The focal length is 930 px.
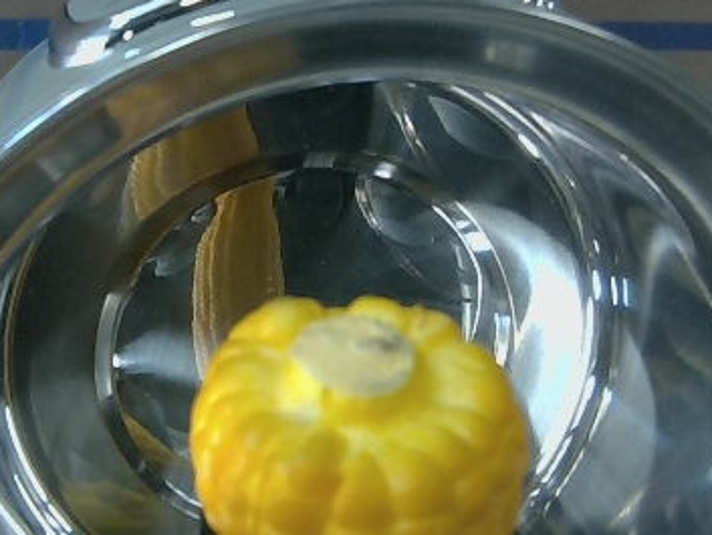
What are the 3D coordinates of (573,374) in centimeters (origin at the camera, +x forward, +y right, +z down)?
(30.1, 6.7, 3.3)

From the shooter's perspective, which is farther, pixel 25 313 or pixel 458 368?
pixel 25 313

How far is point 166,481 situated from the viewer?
28.5 cm

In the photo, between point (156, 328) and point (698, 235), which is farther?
point (156, 328)

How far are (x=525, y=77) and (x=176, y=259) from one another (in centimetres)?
11.7

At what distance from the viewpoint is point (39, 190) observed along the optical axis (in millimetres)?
181

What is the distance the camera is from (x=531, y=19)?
186 mm

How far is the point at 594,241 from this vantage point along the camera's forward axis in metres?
0.274

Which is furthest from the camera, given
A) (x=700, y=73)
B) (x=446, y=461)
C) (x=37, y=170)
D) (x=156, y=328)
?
(x=700, y=73)

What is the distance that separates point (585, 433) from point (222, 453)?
20.3 cm

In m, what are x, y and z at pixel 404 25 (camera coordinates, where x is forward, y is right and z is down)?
(0.184, 0.010, -0.048)

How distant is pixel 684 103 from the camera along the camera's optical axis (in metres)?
0.202

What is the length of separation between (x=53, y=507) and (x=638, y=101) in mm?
183

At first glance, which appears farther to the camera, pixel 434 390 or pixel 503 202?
pixel 503 202

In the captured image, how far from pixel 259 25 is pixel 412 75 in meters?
0.034

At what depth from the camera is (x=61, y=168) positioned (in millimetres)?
181

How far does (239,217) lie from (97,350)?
0.057 metres

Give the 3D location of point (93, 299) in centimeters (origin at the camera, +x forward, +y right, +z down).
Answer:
(25.8, -7.3, 0.9)

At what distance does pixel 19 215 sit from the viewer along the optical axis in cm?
18.3

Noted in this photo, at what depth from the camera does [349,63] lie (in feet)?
0.614

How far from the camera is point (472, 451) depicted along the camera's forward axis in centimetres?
11.9

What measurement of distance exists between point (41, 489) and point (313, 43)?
148 millimetres

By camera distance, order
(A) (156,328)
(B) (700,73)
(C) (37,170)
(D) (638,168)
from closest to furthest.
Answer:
(C) (37,170)
(D) (638,168)
(A) (156,328)
(B) (700,73)
